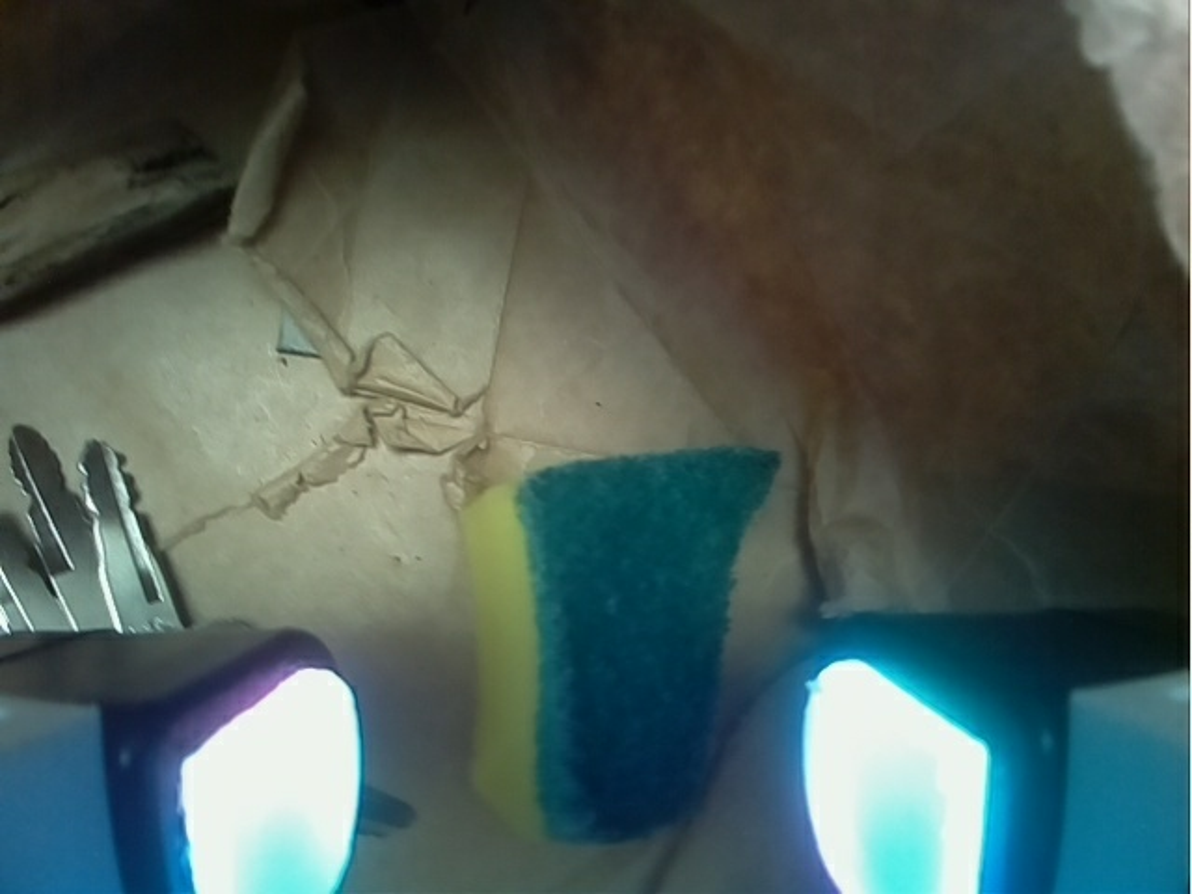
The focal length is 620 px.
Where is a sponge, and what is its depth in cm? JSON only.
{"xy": [624, 632], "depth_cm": 8.1}
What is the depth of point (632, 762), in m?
0.079
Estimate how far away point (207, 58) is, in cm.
10.5
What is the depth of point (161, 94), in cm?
10.3
